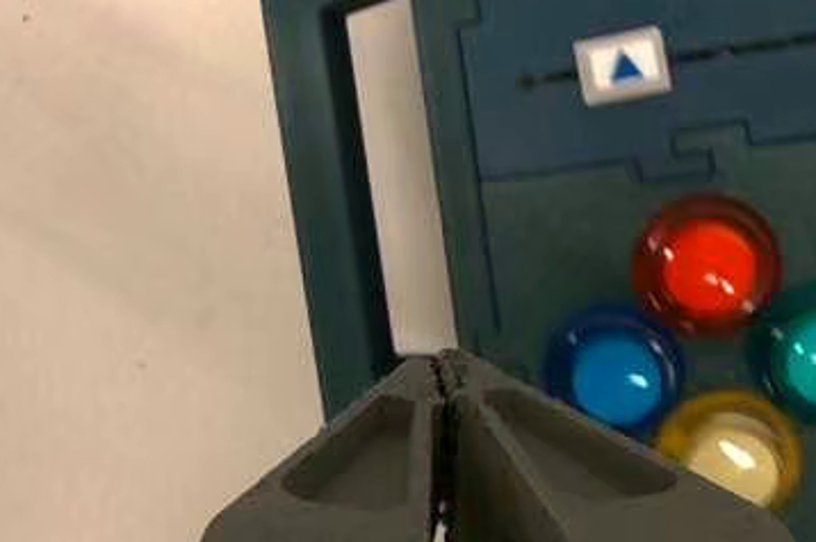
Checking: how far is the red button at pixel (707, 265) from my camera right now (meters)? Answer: I'd estimate 0.215 m.
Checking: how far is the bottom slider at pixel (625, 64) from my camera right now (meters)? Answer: I'd estimate 0.208 m.
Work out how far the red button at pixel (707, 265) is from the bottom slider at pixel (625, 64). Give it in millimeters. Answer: Around 48 mm.
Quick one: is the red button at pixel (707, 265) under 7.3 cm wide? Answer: Yes.
